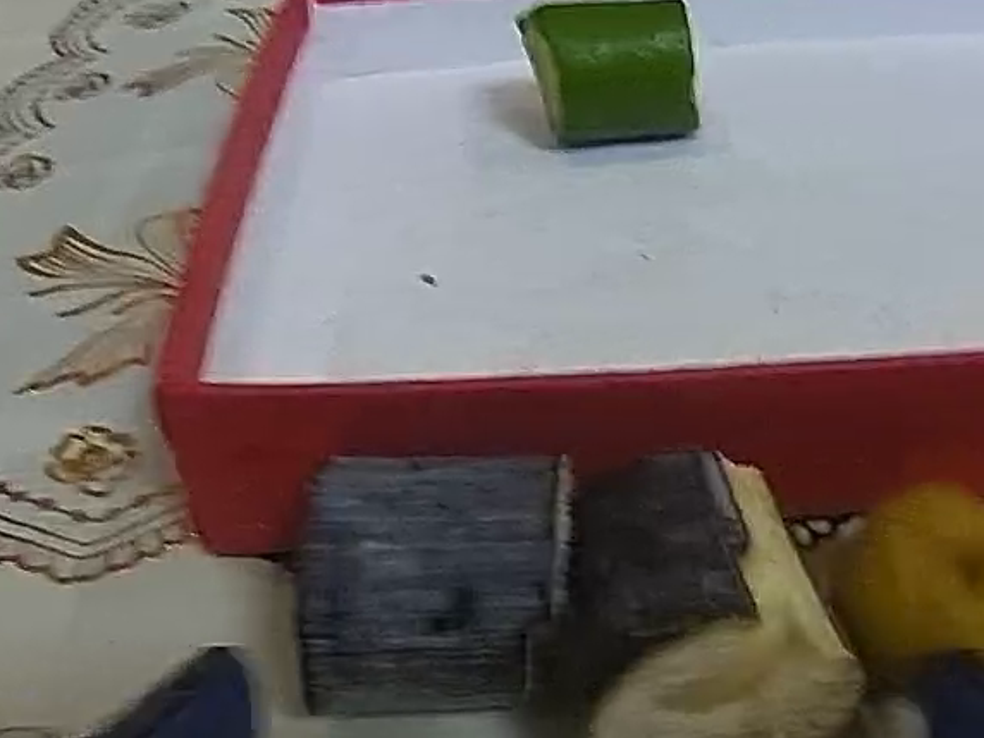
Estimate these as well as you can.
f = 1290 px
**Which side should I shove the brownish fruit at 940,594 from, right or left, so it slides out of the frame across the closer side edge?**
left

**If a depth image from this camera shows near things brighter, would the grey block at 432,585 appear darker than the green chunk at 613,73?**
no

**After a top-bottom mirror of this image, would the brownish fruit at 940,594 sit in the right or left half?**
right

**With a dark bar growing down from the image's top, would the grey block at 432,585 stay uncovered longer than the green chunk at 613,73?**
yes

